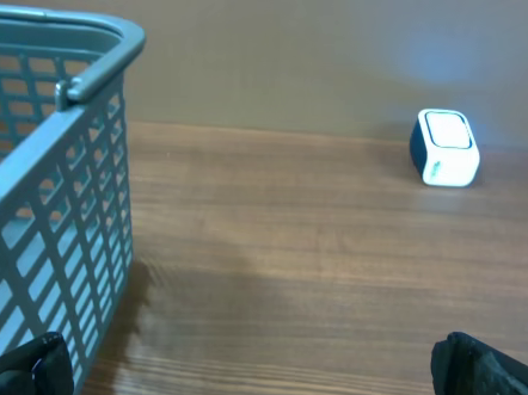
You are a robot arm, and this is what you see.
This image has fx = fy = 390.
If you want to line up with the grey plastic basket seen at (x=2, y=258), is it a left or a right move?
left
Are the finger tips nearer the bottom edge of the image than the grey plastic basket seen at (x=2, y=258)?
yes
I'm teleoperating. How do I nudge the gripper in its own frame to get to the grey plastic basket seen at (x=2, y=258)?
left by 12.9 cm, down by 3.3 cm and forward by 9.4 cm
